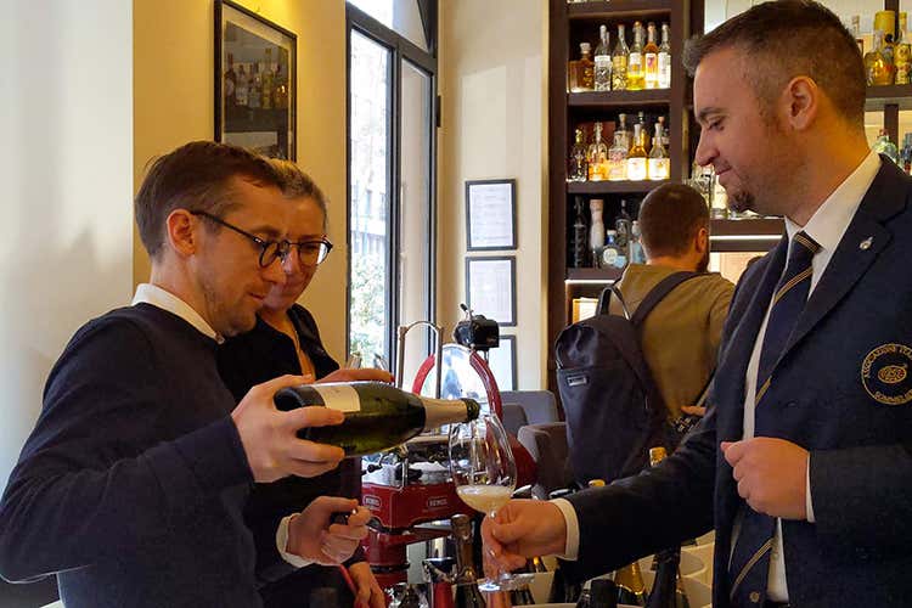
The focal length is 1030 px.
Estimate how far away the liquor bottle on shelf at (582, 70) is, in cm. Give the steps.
Opposite edges: (581, 42), (581, 91)
Physical size ≈ 26.6 cm
Apparent size = 91 - 42 = 49 px
Depth = focal length * physical size / apparent size = 1030 * 26.6 / 49 = 559.1 cm
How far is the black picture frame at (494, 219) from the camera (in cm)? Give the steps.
Opposite edges: (490, 179), (490, 250)
Physical size ≈ 37.7 cm
Apparent size = 250 - 179 = 71 px
Depth = focal length * physical size / apparent size = 1030 * 37.7 / 71 = 546.9 cm
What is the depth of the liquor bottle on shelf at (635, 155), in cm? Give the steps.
Opposite edges: (637, 123), (636, 181)
Physical size ≈ 30.7 cm
Apparent size = sqrt((637 - 636)^2 + (181 - 123)^2) = 58 px
Depth = focal length * physical size / apparent size = 1030 * 30.7 / 58 = 545.2 cm
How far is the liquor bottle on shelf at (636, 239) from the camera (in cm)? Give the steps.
Opposite edges: (636, 220), (637, 263)
Physical size ≈ 22.9 cm
Apparent size = sqrt((637 - 636)^2 + (263 - 220)^2) = 43 px
Depth = focal length * physical size / apparent size = 1030 * 22.9 / 43 = 548.5 cm
